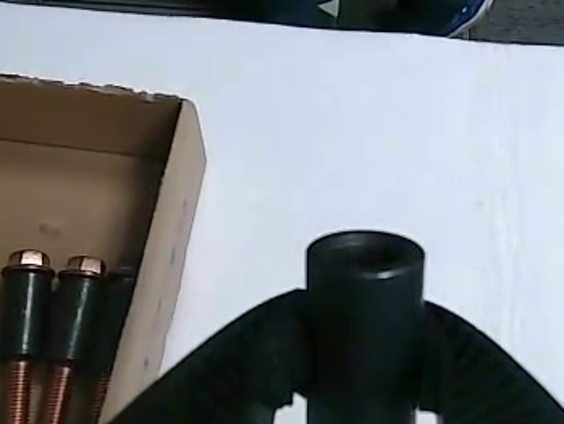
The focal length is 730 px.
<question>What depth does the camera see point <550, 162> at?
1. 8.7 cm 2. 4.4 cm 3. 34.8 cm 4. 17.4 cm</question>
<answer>3</answer>
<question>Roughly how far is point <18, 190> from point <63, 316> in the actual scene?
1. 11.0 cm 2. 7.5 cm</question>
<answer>2</answer>
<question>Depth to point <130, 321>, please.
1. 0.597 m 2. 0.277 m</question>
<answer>2</answer>
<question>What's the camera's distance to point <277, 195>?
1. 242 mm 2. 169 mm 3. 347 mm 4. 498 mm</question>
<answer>3</answer>
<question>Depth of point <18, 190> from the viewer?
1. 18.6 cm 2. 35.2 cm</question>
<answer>2</answer>
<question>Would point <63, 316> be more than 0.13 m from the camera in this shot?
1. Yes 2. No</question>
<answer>1</answer>
